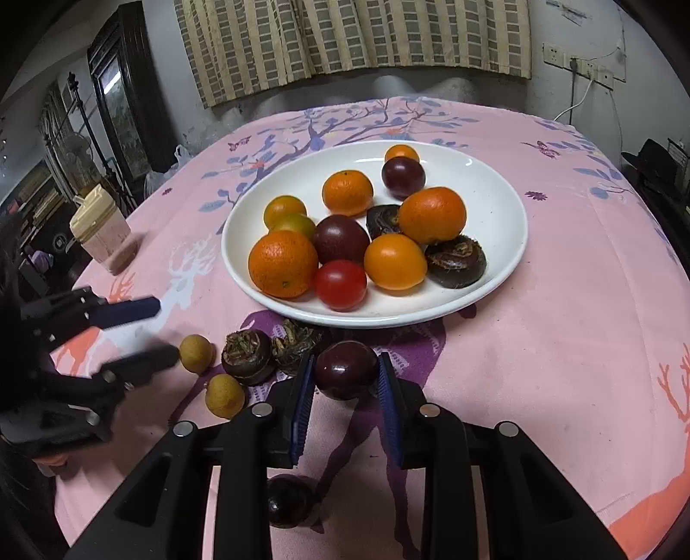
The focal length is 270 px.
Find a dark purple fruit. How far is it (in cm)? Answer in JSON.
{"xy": [345, 375], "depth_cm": 10.8}
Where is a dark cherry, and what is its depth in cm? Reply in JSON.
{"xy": [289, 500], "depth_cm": 9.1}
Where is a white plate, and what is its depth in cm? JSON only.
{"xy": [509, 194], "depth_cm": 18.7}
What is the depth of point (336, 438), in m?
0.127
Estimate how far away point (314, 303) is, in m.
0.171
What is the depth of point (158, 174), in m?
0.964
